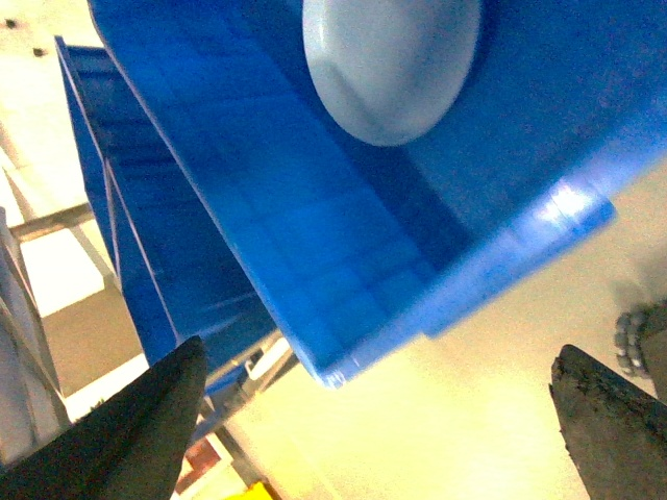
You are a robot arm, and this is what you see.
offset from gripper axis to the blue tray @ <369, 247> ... Right: 0.5 inches and down: 4.2 inches.
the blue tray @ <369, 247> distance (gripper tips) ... 10.8 inches.
